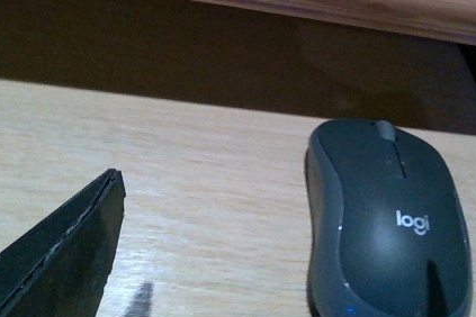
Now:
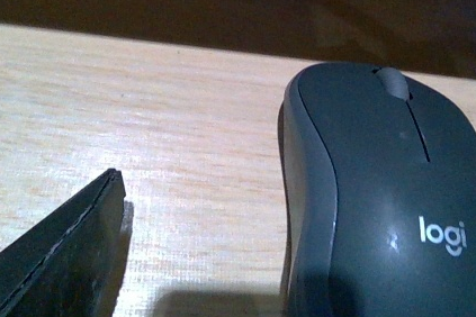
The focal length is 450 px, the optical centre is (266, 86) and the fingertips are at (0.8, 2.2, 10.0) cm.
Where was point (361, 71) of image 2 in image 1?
[363, 123]
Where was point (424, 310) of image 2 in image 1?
[400, 265]
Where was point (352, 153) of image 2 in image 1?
[354, 173]
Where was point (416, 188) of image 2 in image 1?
[396, 193]
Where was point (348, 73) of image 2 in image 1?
[353, 125]
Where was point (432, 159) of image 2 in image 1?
[408, 176]
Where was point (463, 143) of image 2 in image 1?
[433, 168]
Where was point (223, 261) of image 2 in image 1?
[266, 254]
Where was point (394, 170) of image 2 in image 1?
[381, 183]
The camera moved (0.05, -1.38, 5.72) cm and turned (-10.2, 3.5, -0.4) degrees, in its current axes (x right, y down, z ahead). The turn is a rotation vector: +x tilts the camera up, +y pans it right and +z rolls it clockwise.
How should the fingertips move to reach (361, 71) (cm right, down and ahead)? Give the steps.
Same point in image 1: (363, 123)
Lens distortion: small
With the camera's turn undone = (363, 123) rotated by (10.2, -3.5, 0.4) degrees = (335, 43)
Parallax in y = 43 - 71 = -28 px
Pixels from centre = 43 - 86 = -43 px
Depth = (focal length · move down - pixels from centre · move ahead) / parallax = (450 · (-1.38) - (-43) · 5.72) / (-28) = (-621 - (-245.96)) / (-28) = -375.04 / (-28) = 13.4 cm
Right of the camera = (x - centre x) · depth / focal length = (361 - 266) · 13.4 / 450 = 2.8 cm
Down from the camera = (y - centre y) · depth / focal length = (71 - 86) · 13.4 / 450 = -0.4 cm
Offset = (right, down, depth) - fingertips = (2.8, -0.4, 13.4) - (0.8, 2.2, 10.0) = (2.0, -2.6, 3.4) cm
Between the fingers? no
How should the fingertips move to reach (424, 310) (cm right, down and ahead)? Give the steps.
Same point in image 1: (400, 265)
Lens distortion: small
With the camera's turn undone = (400, 265) rotated by (10.2, -3.5, 0.4) degrees = (364, 176)
Parallax in y = 176 - 310 = -134 px
Pixels from centre = 176 - 86 = 90 px
Depth = (focal length · move down - pixels from centre · move ahead) / parallax = (450 · (-1.38) - 90 · 5.72) / (-134) = (-621 - 514.8) / (-134) = -1135.8 / (-134) = 8.5 cm
Right of the camera = (x - centre x) · depth / focal length = (424 - 266) · 8.5 / 450 = 3.0 cm
Down from the camera = (y - centre y) · depth / focal length = (310 - 86) · 8.5 / 450 = 4.2 cm
Offset = (right, down, depth) - fingertips = (3.0, 4.2, 8.5) - (0.8, 2.2, 10.0) = (2.2, 2.0, -1.5) cm
Between the fingers? maybe
